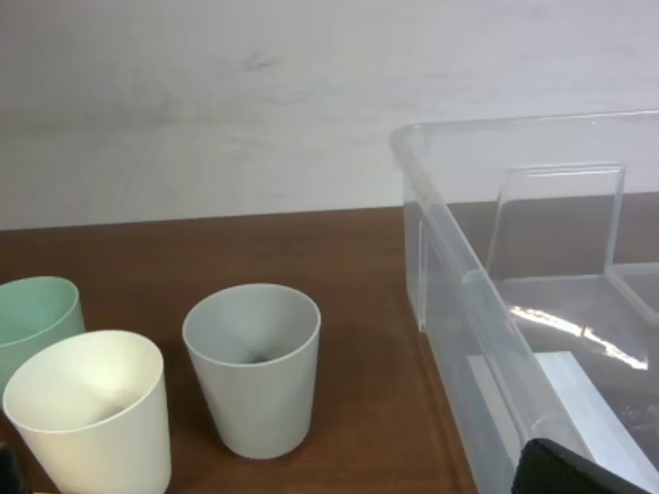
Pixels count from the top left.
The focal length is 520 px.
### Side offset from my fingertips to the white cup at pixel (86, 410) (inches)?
4.4 in left

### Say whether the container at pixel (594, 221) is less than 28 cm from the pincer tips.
no

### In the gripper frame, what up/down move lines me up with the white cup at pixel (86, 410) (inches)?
4.9 in down

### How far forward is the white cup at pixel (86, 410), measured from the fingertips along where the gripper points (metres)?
0.168 m

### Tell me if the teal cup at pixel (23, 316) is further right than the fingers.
no

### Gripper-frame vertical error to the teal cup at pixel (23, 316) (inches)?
4.0 in down

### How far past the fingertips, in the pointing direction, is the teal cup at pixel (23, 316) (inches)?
9.4 in

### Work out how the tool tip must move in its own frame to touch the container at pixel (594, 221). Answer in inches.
10.4 in right, then 2.6 in down, then 13.2 in forward

